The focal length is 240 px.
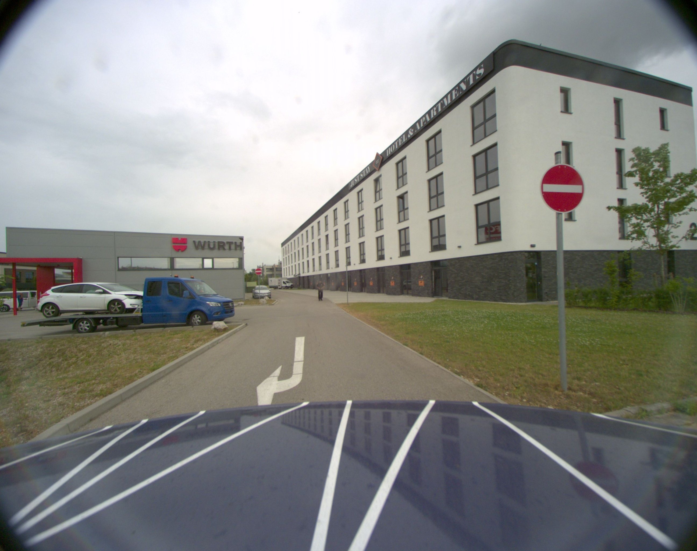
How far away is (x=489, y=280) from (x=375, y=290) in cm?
1360

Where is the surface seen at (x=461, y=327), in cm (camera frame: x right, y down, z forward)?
(355, 155, 776)

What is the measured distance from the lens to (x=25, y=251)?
19.0 m

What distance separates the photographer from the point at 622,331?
6.26 meters

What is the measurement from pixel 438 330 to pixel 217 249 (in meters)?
23.6

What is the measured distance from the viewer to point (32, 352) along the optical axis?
8381 mm

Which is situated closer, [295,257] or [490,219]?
[490,219]

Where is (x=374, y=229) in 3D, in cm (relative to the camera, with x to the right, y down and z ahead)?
(273, -530, 2690)

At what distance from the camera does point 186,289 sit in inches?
410

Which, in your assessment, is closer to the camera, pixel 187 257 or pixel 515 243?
pixel 515 243

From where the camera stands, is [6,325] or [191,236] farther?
[191,236]

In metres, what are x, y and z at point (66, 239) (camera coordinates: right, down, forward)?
(-23.05, -3.11, 19.92)

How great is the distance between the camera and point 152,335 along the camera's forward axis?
985 cm

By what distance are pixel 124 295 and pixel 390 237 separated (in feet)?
65.5

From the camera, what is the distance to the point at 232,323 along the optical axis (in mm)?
12117

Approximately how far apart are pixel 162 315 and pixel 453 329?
37.4 ft

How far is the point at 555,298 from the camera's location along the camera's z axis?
13.9 meters

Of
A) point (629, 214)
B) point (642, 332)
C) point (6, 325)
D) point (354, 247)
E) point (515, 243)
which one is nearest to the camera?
point (642, 332)

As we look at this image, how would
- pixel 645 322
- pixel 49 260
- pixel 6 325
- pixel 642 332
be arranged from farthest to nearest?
1. pixel 49 260
2. pixel 6 325
3. pixel 645 322
4. pixel 642 332

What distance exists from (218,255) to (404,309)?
65.5ft

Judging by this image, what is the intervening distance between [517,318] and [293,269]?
62872 millimetres

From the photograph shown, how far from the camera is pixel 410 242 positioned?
2134 centimetres

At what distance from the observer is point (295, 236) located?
62.6 metres
